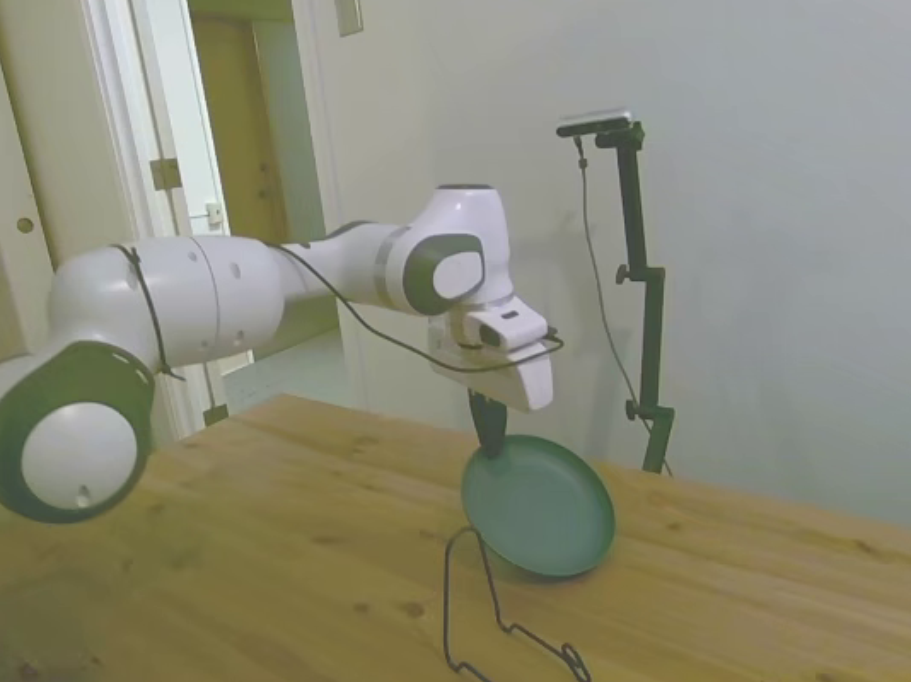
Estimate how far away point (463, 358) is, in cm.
82.1
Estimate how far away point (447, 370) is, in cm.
86.0
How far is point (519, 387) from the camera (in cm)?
74.0
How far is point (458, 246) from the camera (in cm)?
67.5
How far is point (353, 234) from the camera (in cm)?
73.9
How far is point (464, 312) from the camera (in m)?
0.753
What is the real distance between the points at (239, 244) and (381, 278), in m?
0.187
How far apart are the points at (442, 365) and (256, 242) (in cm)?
37.7
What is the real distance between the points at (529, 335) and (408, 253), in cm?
16.8
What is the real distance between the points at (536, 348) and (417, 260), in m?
0.177
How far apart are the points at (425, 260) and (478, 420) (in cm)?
27.3
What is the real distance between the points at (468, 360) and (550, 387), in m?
0.110
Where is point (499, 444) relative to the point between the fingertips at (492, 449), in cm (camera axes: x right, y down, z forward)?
0.7, -0.8, -1.0
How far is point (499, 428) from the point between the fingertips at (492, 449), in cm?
3.8
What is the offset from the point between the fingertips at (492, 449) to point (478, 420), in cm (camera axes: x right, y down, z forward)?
-1.9, -3.9, -1.2
